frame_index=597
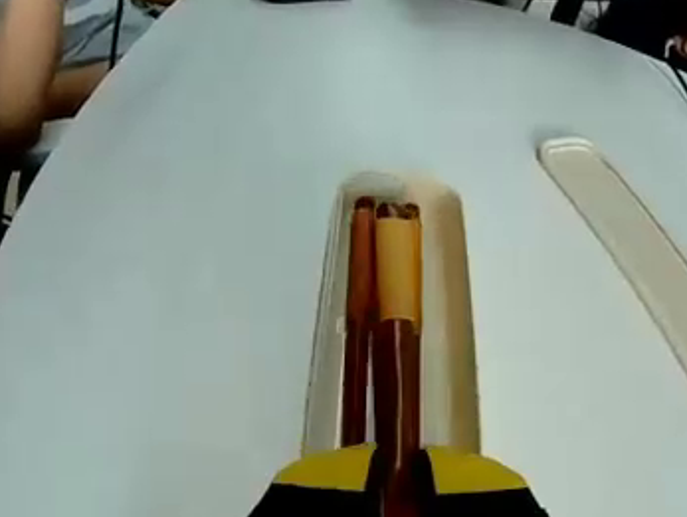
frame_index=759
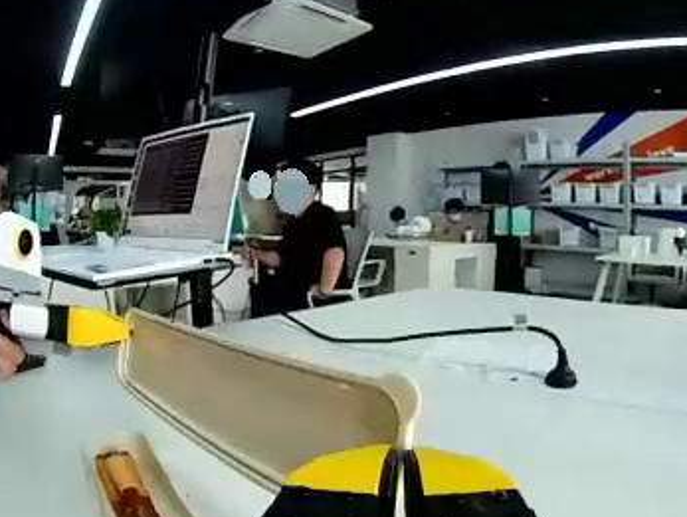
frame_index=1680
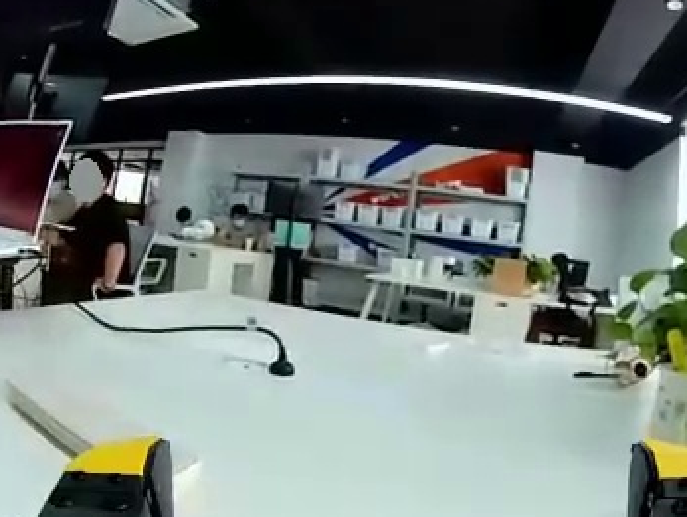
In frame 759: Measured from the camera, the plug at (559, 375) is 39.0 centimeters away.
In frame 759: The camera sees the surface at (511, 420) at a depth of 32.7 centimeters.
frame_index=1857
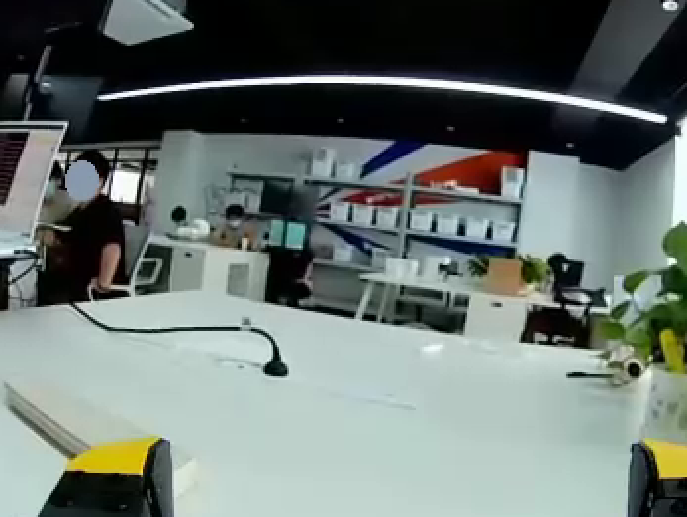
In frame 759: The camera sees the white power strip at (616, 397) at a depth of 34.1 centimeters.
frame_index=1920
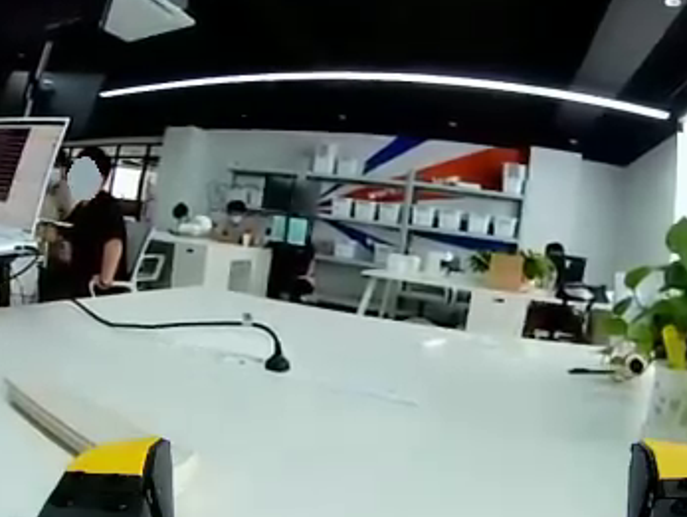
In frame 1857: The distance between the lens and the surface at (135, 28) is 282.5 centimeters.
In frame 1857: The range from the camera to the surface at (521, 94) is 326.4 centimeters.
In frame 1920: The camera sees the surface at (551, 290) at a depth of 275.8 centimeters.
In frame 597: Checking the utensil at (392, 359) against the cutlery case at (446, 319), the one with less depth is the utensil.
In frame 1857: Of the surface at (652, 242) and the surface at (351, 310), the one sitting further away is the surface at (351, 310).
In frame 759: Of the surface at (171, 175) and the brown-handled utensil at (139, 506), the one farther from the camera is the surface at (171, 175).
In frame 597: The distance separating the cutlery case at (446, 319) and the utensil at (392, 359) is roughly 3.7 centimeters.
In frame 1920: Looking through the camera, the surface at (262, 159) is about 574.5 centimeters away.
